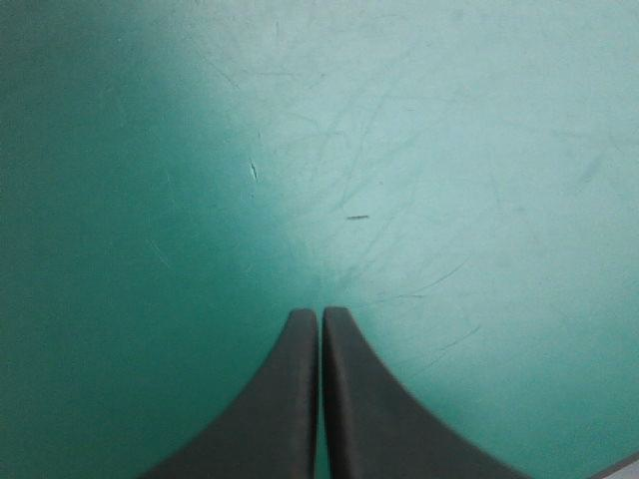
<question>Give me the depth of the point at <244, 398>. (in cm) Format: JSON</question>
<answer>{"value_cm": 7.9}</answer>
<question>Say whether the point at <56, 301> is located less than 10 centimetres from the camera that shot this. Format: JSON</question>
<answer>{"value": false}</answer>
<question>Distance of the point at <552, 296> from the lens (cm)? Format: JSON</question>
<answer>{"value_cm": 20.4}</answer>
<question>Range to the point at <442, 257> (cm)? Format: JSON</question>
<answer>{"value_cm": 20.8}</answer>
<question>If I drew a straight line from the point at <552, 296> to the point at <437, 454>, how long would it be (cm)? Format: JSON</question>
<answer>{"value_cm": 16.3}</answer>
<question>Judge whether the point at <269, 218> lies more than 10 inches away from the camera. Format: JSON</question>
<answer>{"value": false}</answer>
